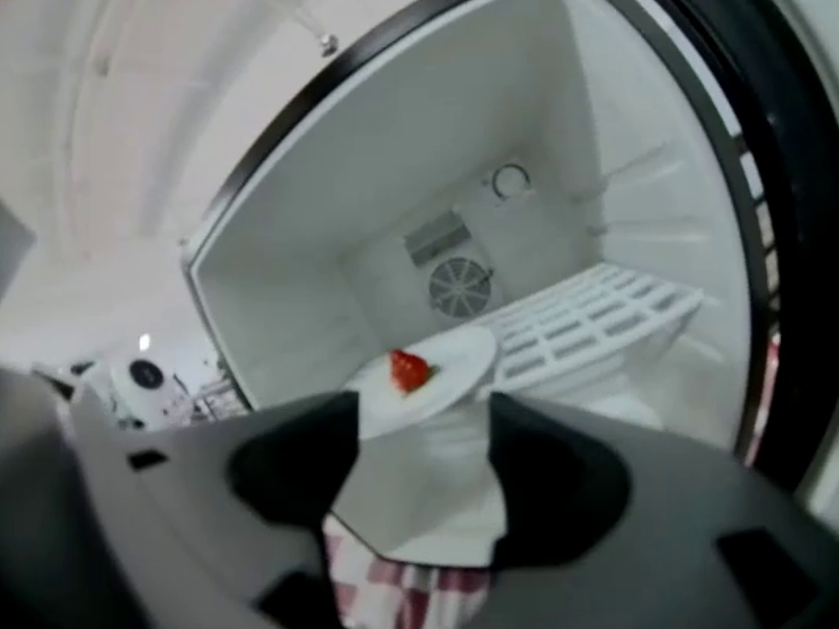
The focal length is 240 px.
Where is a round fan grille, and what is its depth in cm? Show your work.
Pixel: (461, 291)
Edge pixels: (429, 287), (490, 287)
Size in pixels = 490 - 429 = 61 px
Actual size ≈ 8.2 cm
Distance = focal length * actual size / size in pixels = 240 * 8.2 / 61 = 32.3 cm
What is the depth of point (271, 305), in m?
0.25
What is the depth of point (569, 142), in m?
0.17
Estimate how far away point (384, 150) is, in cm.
16.9
